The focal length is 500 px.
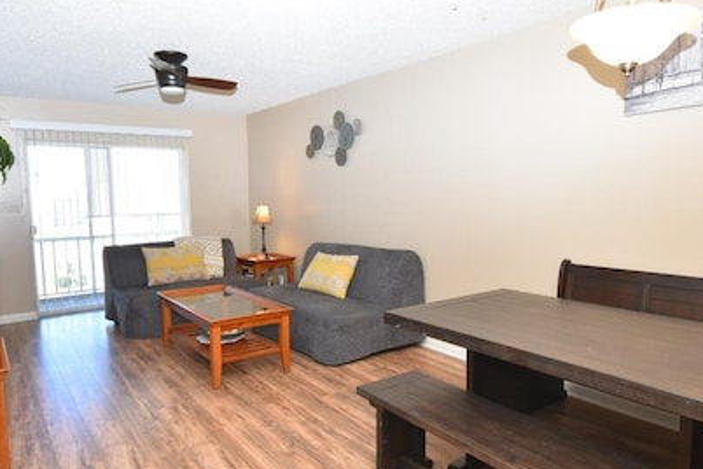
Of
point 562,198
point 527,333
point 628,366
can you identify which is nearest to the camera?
point 628,366

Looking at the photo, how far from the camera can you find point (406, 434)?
2.35 m

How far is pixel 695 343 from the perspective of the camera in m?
1.97

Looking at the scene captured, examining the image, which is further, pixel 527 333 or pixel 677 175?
pixel 677 175

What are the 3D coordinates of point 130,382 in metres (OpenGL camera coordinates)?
(-1.58, -1.06, -3.40)

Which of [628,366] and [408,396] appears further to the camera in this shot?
[408,396]

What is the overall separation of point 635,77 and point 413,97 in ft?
5.50

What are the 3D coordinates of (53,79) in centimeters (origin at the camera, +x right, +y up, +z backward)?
(-265, 137, -424)

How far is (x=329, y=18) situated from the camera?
10.1 feet

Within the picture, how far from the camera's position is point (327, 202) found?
525 centimetres

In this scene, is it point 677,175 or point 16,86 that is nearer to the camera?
point 677,175

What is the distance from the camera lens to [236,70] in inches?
164

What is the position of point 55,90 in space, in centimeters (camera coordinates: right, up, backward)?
(-289, 140, -465)

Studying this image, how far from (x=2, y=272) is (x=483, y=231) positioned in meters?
4.84

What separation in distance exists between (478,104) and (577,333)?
2145 mm

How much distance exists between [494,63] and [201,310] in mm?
2754

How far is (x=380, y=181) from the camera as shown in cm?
459

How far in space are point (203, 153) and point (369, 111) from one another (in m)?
2.63

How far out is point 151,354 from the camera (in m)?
4.02

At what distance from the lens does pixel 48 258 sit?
5590 mm

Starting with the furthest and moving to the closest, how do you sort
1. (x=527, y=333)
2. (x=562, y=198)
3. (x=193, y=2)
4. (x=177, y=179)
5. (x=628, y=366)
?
(x=177, y=179) → (x=562, y=198) → (x=193, y=2) → (x=527, y=333) → (x=628, y=366)

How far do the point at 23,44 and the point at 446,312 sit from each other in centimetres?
329

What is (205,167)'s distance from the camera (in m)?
6.31
